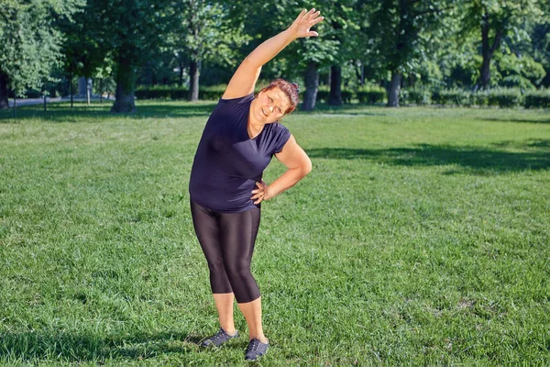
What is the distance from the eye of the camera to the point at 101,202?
27.0 ft

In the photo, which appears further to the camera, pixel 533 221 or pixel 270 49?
pixel 533 221

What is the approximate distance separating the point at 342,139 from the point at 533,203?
34.1 ft

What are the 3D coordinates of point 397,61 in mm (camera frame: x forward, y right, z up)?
(39656, 8919, 8919)

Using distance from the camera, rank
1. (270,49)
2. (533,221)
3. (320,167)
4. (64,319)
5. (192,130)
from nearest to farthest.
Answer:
(270,49), (64,319), (533,221), (320,167), (192,130)

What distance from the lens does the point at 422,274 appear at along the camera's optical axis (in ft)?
18.2

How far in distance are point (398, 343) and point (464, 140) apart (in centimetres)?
1658

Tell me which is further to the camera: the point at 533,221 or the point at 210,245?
the point at 533,221

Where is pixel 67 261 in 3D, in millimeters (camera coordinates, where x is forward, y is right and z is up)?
(5664, -2161, -806)

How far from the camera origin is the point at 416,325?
440cm

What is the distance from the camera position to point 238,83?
11.2 feet

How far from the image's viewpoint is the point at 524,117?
33781mm

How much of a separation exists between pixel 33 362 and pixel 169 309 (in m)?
1.27

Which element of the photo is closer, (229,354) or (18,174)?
(229,354)

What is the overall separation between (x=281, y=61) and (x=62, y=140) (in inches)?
752

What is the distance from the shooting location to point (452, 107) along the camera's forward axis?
47.1 metres

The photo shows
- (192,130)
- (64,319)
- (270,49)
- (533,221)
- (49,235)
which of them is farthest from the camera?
(192,130)

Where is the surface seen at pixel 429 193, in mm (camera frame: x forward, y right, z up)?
(9828, 2790, -174)

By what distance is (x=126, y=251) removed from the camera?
5957 mm

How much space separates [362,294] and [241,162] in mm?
2198

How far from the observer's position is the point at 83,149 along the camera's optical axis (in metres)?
14.4

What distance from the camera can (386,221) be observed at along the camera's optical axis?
768cm

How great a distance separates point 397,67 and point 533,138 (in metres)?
20.1
